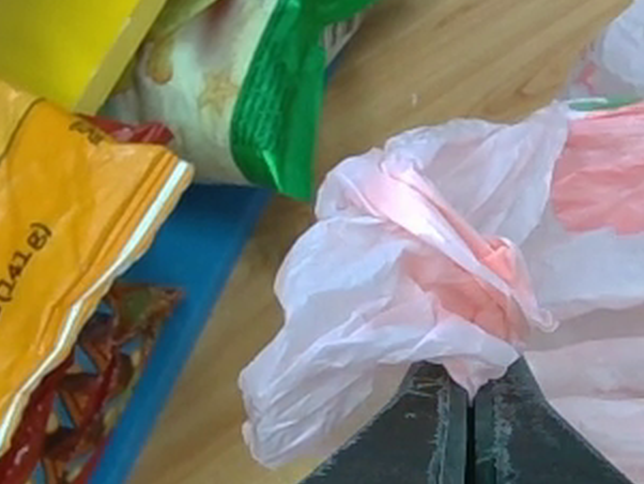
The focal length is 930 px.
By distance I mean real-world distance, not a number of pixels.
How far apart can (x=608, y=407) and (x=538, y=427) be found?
42 mm

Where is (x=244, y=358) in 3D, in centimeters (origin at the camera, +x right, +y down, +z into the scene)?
(-3.5, 5.6, 45.7)

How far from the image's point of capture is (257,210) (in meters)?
0.491

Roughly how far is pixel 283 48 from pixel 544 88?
142mm

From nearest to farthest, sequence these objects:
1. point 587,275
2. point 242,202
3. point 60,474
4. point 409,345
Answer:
point 409,345
point 587,275
point 60,474
point 242,202

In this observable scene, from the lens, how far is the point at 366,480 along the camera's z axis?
0.085m

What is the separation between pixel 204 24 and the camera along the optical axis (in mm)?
413

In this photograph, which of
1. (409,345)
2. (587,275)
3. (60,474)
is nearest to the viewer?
(409,345)

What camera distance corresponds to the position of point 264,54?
0.401 meters

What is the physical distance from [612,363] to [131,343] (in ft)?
1.083

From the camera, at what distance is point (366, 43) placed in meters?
0.518

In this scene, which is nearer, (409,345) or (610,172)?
(409,345)

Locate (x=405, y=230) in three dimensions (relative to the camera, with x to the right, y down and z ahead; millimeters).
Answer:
(10, -1, 112)

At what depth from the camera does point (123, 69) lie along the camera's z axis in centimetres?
41.5

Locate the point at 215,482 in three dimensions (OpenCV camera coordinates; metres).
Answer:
(-0.046, 0.109, 0.434)

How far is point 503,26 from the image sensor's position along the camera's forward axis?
49.0 centimetres

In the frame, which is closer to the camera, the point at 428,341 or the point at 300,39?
the point at 428,341

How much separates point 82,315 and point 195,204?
0.213 meters

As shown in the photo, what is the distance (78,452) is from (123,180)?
169 millimetres

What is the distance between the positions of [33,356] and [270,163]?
0.445 feet

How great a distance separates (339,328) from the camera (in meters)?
0.113

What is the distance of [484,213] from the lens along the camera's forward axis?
12.2cm
